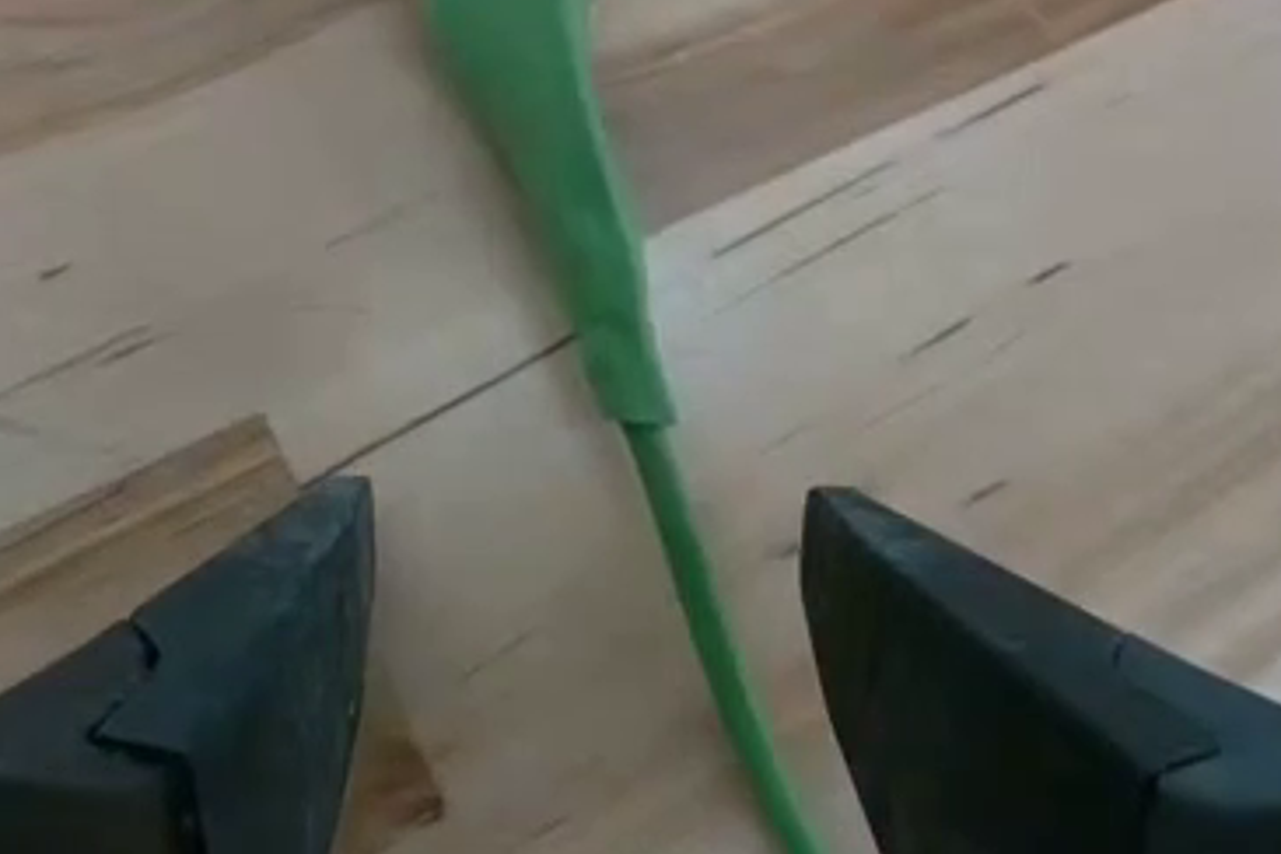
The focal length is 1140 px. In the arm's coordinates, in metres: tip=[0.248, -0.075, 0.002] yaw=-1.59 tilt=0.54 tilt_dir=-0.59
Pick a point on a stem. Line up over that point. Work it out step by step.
Stem: at (582, 302)
Where the gripper would land: (571, 535)
Error right in the image ≈ 0.001 m
Error up in the image ≈ 0.024 m
Image right, in the arm's axes = (cos(yaw), sin(yaw)) = (cos(-1.59), sin(-1.59)) = (-0.019, -1.000)
Image up, in the arm's axes = (-sin(yaw), cos(yaw)) = (1.000, -0.019)
Move = error right * image right + error up * image up = 0.001 * (-0.019, -1.000) + 0.024 * (1.000, -0.019) = (0.024, -0.001) m
Target = tip + move = (0.248, -0.075) + (0.024, -0.001) = (0.272, -0.076) m
Length of the move = sqrt(0.024^2 + (-0.001)^2) = 0.024 m
Lined up before moving (within 0.02 m)? 0.024 >= 0.02, so no
